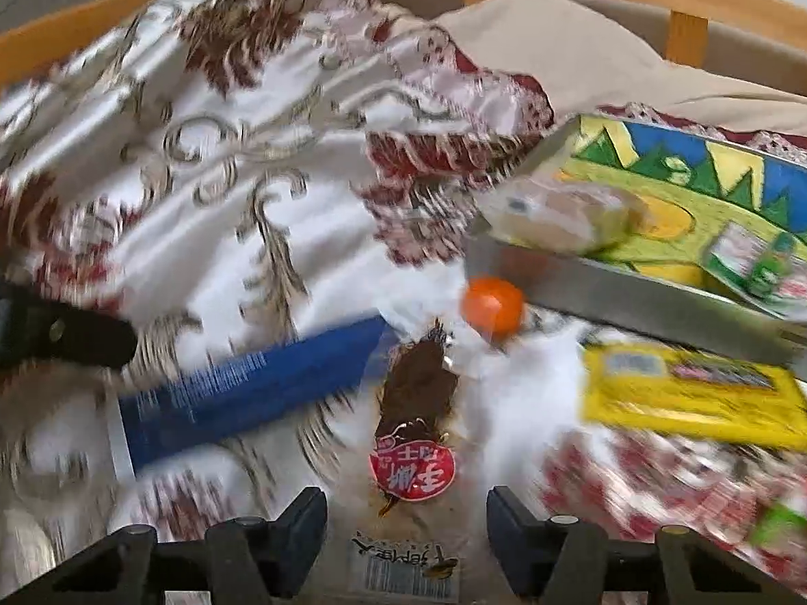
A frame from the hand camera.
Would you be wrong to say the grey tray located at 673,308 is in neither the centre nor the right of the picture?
yes
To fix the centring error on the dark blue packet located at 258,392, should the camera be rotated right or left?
left
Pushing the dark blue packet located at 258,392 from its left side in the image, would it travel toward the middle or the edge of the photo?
the middle
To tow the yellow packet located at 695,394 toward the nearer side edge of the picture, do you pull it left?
no
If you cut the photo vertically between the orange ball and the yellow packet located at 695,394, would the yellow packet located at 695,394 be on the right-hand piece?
yes
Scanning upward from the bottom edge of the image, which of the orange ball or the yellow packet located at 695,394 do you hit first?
the yellow packet
